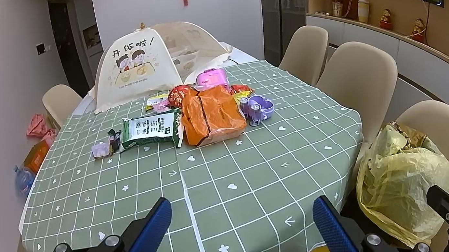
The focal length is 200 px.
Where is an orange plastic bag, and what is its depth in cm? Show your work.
Location: (211, 116)
Opposite edges: (181, 120), (239, 109)
Size in pixels = sqrt((239 - 181)^2 + (120 - 109)^2) = 59 px
Actual size ≈ 12.3 cm
Depth = focal length * actual size / size in pixels = 200 * 12.3 / 59 = 41.7 cm
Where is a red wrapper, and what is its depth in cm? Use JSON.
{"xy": [178, 94], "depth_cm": 47.6}
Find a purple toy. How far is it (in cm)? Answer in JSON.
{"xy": [258, 107], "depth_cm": 40.8}
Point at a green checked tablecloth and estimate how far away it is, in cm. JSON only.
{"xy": [230, 168], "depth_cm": 34.6}
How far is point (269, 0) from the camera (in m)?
1.606
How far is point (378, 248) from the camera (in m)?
0.064
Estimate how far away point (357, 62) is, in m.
0.728
